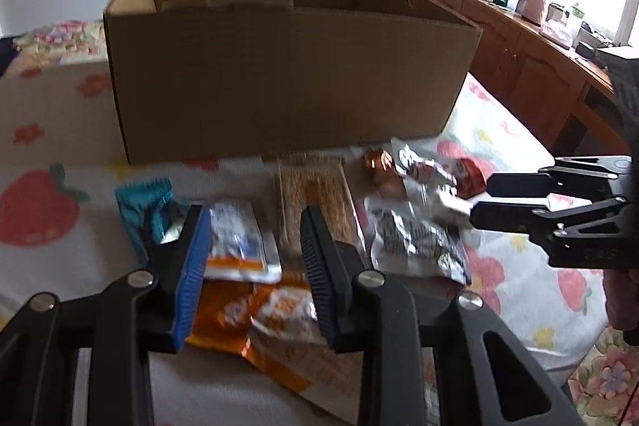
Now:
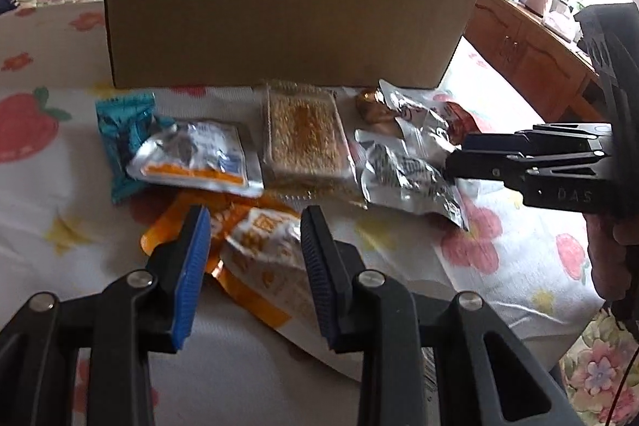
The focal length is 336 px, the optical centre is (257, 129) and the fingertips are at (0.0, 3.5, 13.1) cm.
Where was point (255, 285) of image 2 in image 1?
[278, 357]
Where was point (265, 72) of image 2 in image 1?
[274, 139]
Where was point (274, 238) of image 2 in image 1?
[294, 319]
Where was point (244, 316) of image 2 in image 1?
[271, 383]
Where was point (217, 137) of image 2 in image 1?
[234, 219]
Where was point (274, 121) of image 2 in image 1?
[287, 200]
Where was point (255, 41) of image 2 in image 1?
[263, 116]
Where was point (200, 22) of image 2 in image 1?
[209, 103]
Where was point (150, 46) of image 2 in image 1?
[162, 128]
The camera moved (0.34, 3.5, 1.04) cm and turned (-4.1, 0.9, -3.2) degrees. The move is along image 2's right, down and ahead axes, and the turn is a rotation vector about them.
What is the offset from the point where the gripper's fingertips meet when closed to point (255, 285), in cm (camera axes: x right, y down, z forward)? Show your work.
Match in image 1: (278, 357)
Lens distortion: too large to triangulate
Depth by eye ≈ 13.3 cm
Right of the camera ≈ -0.1 cm
Down from the camera ≈ 6.7 cm
Offset = (right, down, depth) - fingertips = (-0.1, 6.7, 13.3) - (0.0, 3.5, 13.1) = (-0.1, 3.2, 0.2) cm
Is that point where the fingertips would close? no
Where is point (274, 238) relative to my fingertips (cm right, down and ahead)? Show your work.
Match in image 1: (294, 319)
Lens distortion: too large to triangulate
Depth by eye ≈ 13.9 cm
Right of the camera ≈ 0.7 cm
Down from the camera ≈ 4.7 cm
Offset = (right, down, depth) - fingertips = (0.7, 4.7, 13.9) - (0.0, 3.5, 13.1) = (0.7, 1.2, 0.8) cm
Is that point where the fingertips would close? maybe
